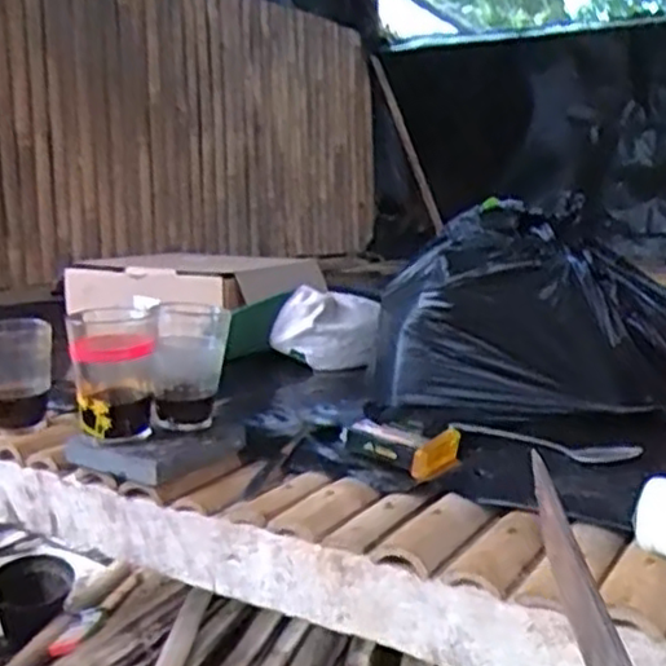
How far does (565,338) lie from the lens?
0.723 metres

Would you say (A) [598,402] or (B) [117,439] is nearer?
(B) [117,439]

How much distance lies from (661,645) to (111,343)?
0.433 metres

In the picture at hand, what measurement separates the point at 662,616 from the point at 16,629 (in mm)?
1300

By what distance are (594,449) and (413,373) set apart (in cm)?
17.8

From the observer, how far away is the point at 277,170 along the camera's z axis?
208.9cm

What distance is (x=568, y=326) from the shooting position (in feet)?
2.361

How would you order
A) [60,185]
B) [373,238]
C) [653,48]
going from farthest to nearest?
[373,238] → [653,48] → [60,185]

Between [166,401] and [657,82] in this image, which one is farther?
[657,82]

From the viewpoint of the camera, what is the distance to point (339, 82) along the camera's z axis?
2203 mm

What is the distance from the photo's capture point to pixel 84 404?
0.636 metres

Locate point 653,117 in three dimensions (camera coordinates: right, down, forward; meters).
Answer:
(0.815, -0.549, 1.997)

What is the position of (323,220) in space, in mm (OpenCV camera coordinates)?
(-25, -317, 2271)

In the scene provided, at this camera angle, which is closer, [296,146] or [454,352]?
[454,352]

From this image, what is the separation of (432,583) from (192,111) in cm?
149.7

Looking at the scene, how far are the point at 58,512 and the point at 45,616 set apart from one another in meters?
0.895

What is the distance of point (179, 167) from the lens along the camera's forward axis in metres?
1.734

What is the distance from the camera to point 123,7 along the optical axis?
5.120 ft

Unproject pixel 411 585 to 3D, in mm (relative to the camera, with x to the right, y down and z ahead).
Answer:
(49, 157, 510)

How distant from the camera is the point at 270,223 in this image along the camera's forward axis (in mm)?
2021

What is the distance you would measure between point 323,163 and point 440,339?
1589 mm

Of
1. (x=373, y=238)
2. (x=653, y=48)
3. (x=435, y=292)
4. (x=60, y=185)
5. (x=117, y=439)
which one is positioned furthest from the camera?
(x=373, y=238)

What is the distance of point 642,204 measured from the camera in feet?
6.754
